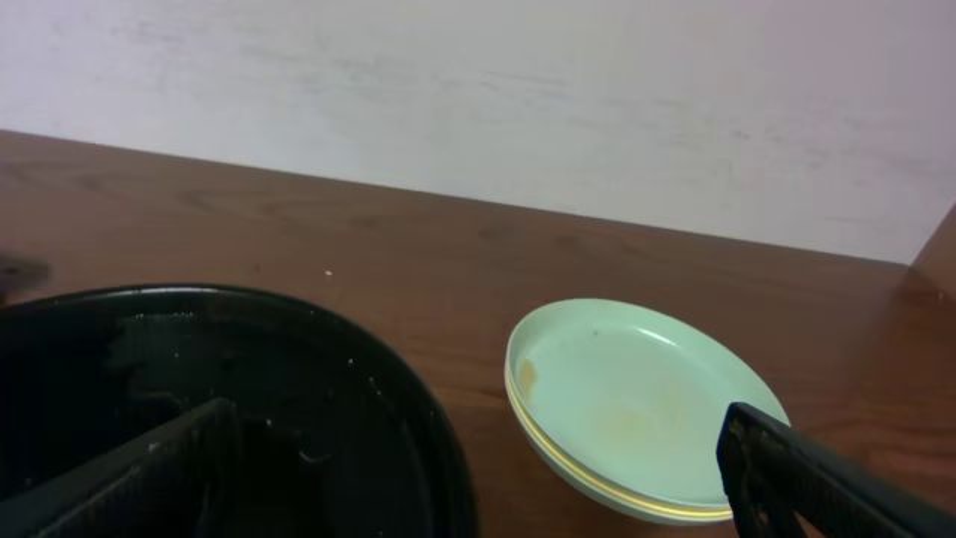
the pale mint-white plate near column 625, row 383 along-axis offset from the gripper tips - 8.8 in
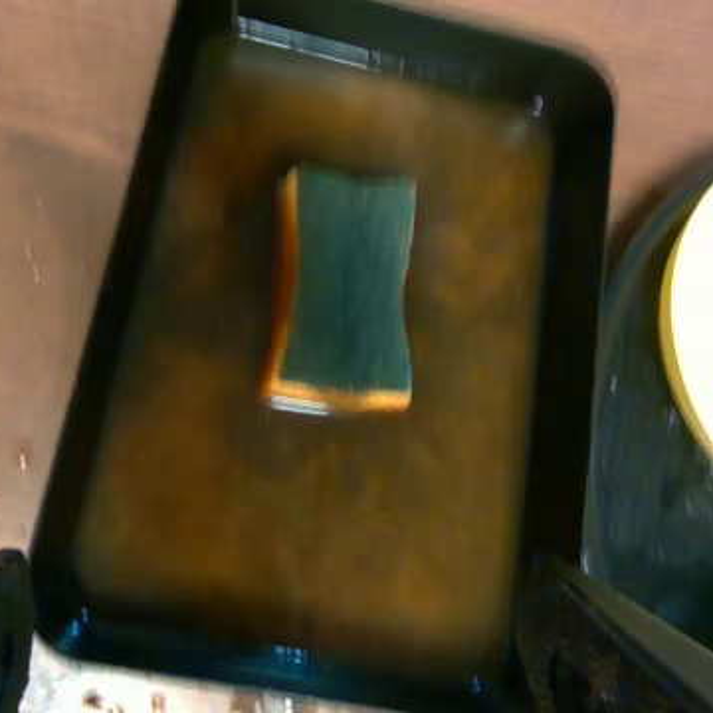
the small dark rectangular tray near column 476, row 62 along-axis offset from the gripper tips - 9.4 in
